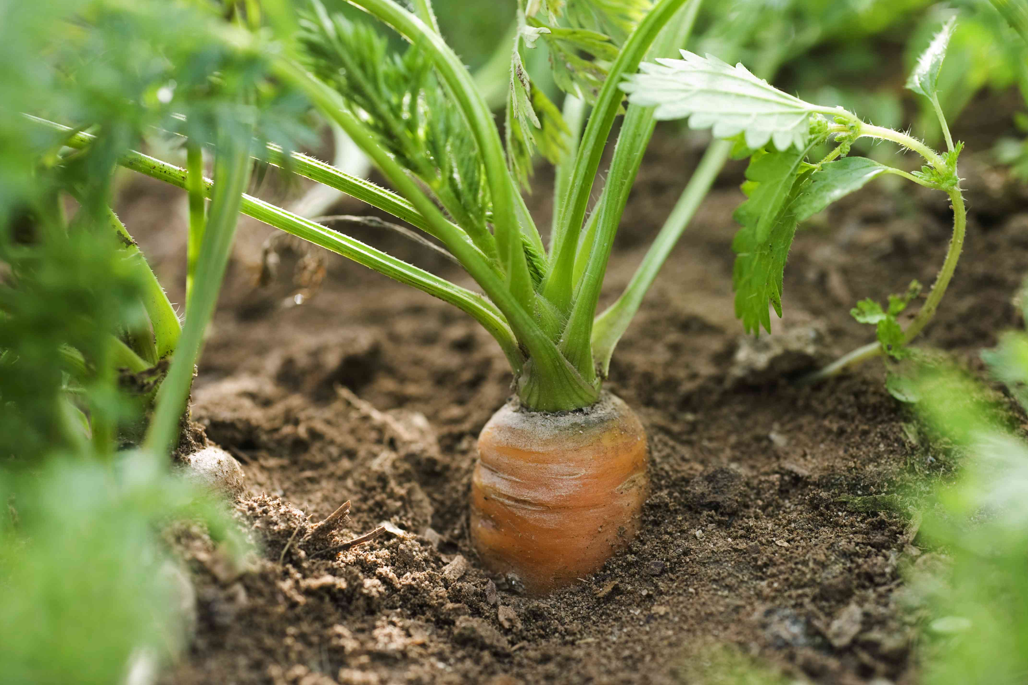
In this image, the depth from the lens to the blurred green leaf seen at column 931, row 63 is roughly 230 mm.
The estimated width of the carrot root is 43 mm.
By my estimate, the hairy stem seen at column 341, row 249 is 222 mm from the camera.
